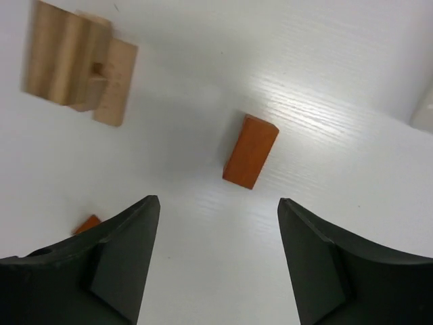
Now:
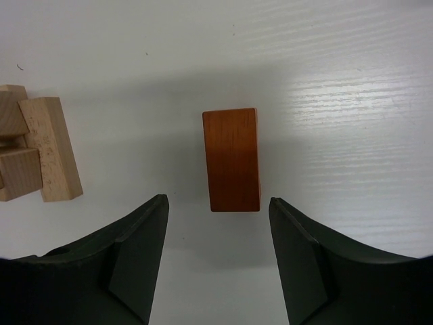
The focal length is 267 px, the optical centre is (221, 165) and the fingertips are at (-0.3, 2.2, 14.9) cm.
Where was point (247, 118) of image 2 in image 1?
[272, 134]
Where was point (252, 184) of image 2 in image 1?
[255, 173]
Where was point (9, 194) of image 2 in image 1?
[83, 107]
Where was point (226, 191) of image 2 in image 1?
[237, 170]
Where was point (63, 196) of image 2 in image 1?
[111, 121]
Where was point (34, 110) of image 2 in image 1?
[119, 50]
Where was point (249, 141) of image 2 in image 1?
[267, 148]
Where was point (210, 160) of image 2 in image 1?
[237, 148]
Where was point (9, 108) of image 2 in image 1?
[102, 40]
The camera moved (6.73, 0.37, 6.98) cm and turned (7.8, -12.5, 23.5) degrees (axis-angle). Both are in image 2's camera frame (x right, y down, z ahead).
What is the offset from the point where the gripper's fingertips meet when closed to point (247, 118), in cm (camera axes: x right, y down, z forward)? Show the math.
Match in image 1: (272, 134)
Lens distortion: small
Corrected for the turn = (272, 134) rotated by (-7.8, 12.5, -23.5) degrees = (323, 138)
Parallax in x = 323 - 247 = 76 px
Pixels from centre = 323 - 221 = 102 px
Depth = (focal length * move right - pixels from centre * move ahead) / parallax = (267 * 6.73 - 102 * 6.98) / 76 = (1796.91 - 711.96) / 76 = 1084.95 / 76 = 14.3 cm
Right of the camera = (x - centre x) * depth / focal length = (247 - 221) * 14.3 / 267 = 1.4 cm
Down from the camera = (y - centre y) * depth / focal length = (118 - 165) * 14.3 / 267 = -2.5 cm
From the fingertips = (right, down, depth) - fingertips = (1.4, -2.5, 14.3) - (-0.3, 2.2, 14.9) = (1.7, -4.7, -0.6) cm
Between the fingers? no
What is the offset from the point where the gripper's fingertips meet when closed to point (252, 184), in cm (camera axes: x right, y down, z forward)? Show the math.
Match in image 1: (255, 173)
Lens distortion: small
Corrected for the turn = (255, 173) rotated by (-7.8, 12.5, -23.5) degrees = (324, 183)
Parallax in x = 324 - 252 = 72 px
Pixels from centre = 324 - 221 = 103 px
Depth = (focal length * move right - pixels from centre * move ahead) / parallax = (267 * 6.73 - 103 * 6.98) / 72 = (1796.91 - 718.94) / 72 = 1077.97 / 72 = 15.0 cm
Right of the camera = (x - centre x) * depth / focal length = (252 - 221) * 15.0 / 267 = 1.7 cm
Down from the camera = (y - centre y) * depth / focal length = (184 - 165) * 15.0 / 267 = 1.1 cm
From the fingertips = (right, down, depth) - fingertips = (1.7, 1.1, 15.0) - (-0.3, 2.2, 14.9) = (2.0, -1.1, 0.1) cm
Between the fingers? maybe
